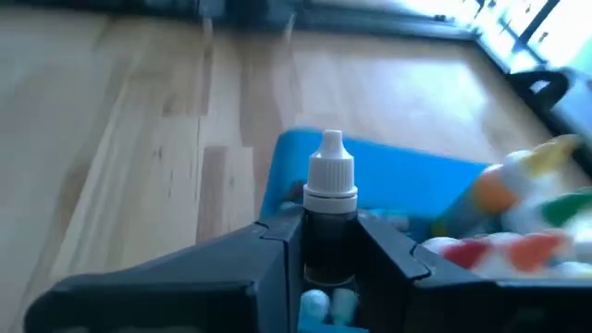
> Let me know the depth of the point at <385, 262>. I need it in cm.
7.0
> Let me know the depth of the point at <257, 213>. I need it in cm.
24.4
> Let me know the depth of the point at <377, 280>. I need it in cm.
7.5
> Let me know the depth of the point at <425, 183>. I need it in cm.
23.8
